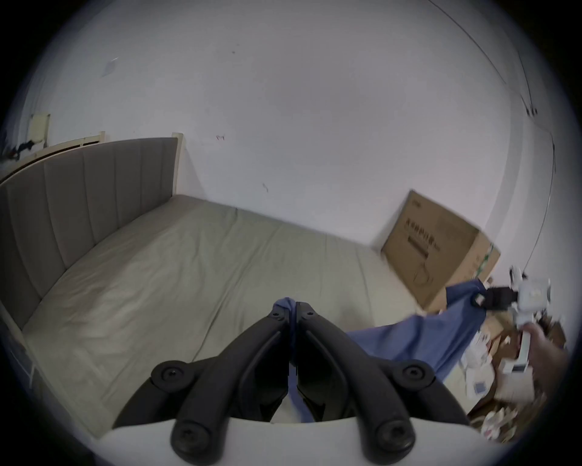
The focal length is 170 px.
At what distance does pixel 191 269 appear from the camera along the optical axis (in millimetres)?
489

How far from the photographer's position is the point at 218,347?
31.6cm

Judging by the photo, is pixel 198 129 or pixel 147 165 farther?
pixel 198 129

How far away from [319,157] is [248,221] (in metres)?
0.538

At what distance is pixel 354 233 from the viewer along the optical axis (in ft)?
3.705

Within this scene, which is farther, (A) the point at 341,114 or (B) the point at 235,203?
(B) the point at 235,203

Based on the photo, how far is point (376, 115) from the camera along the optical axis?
77.8cm

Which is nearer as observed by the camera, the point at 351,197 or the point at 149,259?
the point at 149,259

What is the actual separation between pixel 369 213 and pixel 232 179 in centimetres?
89.8

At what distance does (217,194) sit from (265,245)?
0.510 meters

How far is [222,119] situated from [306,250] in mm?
858

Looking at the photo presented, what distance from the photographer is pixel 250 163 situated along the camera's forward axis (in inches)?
35.88

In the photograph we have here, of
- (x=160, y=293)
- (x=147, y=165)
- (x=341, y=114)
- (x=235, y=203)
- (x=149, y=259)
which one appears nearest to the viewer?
(x=160, y=293)

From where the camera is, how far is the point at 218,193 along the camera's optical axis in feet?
3.224

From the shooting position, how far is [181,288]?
16.22 inches

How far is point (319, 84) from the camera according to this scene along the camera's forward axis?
70.3cm

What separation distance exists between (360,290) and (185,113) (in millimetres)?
1342

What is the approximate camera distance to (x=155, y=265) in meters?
0.440

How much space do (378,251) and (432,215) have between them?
1.529 ft

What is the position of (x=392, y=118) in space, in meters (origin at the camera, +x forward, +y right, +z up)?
(0.775, 0.617, 0.700)

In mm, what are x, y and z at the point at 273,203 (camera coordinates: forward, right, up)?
(1022, -106, 185)

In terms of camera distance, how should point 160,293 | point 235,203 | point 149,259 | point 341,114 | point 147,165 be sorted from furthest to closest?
point 235,203 > point 341,114 > point 147,165 > point 149,259 > point 160,293

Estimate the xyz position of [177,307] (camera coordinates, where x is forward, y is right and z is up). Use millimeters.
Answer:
(360, -296, -191)
